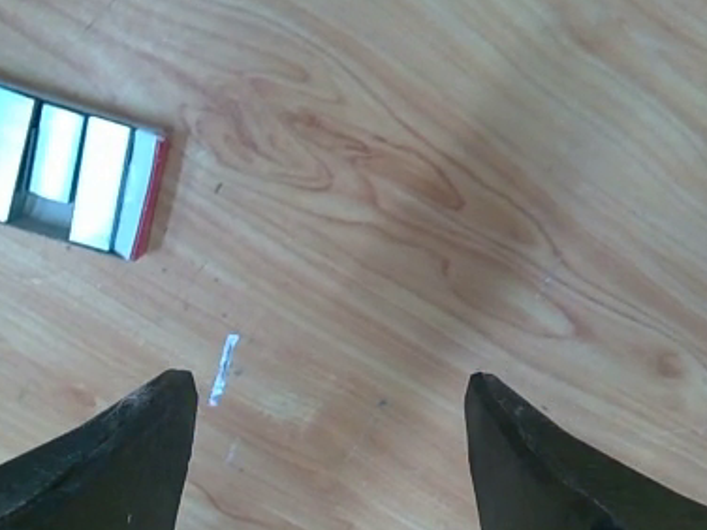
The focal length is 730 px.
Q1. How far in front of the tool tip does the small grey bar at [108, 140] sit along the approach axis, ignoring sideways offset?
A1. Roughly 8.0 centimetres.

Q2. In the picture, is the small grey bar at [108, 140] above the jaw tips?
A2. Yes.

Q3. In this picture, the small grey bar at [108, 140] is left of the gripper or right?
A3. Left.

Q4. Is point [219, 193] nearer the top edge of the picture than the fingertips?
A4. Yes.

